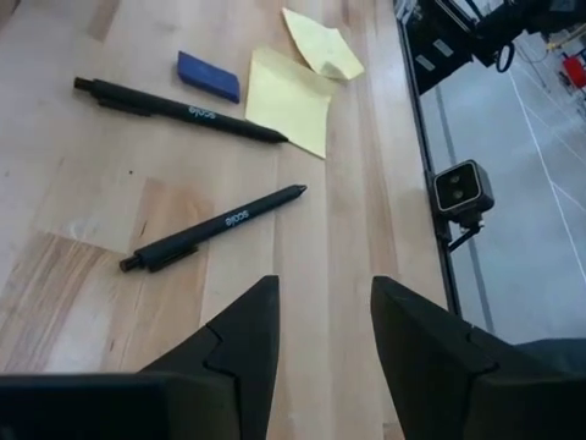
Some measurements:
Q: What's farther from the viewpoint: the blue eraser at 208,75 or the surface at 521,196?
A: the surface at 521,196
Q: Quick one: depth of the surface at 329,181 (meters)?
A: About 0.319 m from the camera.
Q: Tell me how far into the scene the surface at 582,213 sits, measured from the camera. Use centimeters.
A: Looks like 377.0 cm.
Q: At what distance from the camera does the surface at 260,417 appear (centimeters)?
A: Close to 7.8 cm.
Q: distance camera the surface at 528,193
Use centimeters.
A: Depth: 309.3 cm.
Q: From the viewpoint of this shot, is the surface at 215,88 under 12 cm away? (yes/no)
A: No
